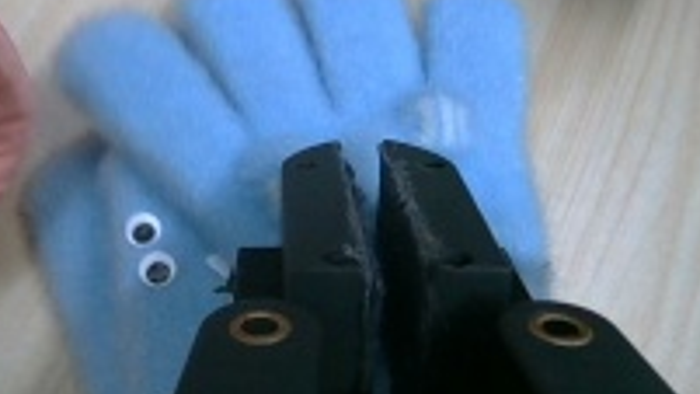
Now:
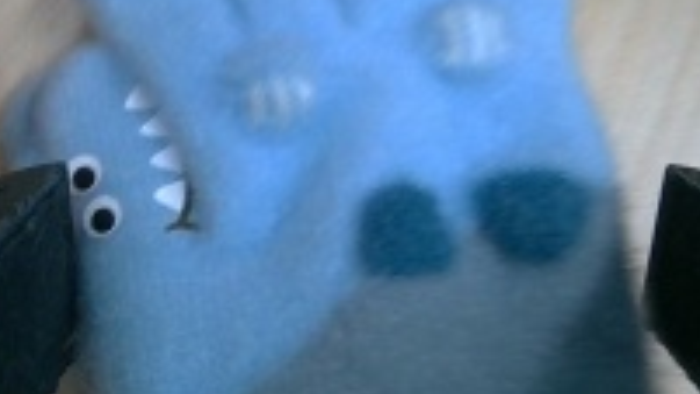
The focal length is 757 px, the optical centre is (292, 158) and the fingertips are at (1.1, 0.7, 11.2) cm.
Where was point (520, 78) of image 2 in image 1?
[479, 166]
